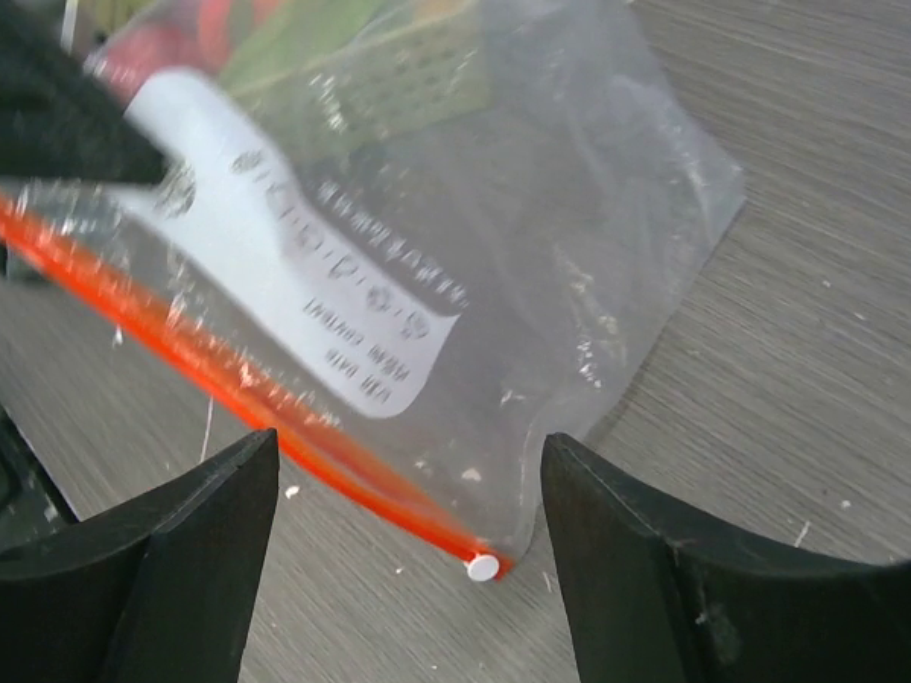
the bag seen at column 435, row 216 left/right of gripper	right
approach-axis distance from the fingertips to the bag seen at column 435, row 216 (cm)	23.1
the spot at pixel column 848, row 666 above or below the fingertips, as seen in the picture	below
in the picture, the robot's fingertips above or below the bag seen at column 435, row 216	below
